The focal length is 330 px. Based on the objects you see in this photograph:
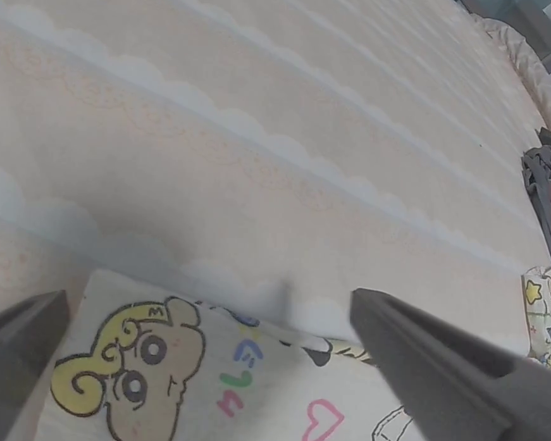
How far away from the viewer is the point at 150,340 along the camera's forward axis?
94mm

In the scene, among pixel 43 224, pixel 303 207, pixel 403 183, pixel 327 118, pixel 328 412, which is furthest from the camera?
pixel 403 183

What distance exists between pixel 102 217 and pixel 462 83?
52.6 cm

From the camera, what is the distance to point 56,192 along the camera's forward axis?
3.81 inches

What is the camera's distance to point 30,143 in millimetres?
94

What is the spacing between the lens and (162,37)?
14.3 centimetres

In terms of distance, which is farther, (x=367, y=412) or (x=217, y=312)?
(x=367, y=412)

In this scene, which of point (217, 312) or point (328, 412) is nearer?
point (217, 312)

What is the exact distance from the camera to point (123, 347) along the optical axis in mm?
88

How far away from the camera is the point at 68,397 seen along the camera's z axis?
74mm

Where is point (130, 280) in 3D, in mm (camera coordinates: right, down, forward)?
(-45, 21, 100)

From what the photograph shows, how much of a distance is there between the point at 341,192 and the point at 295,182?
0.033 meters

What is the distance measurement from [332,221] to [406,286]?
0.217 ft

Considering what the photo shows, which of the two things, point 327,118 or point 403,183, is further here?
point 403,183

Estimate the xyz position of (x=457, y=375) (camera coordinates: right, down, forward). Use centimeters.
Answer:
(3.8, 3.3, 6.5)

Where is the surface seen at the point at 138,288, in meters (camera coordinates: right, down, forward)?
(-0.041, 0.022, 0.097)

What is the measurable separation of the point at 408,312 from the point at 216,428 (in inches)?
2.74

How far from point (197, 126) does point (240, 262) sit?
0.062 m

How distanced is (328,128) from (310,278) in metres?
0.094

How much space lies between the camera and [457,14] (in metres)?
0.724

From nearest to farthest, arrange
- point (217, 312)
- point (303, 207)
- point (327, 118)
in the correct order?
point (217, 312)
point (303, 207)
point (327, 118)

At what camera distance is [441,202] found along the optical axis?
0.259m

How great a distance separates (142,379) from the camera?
9.0cm
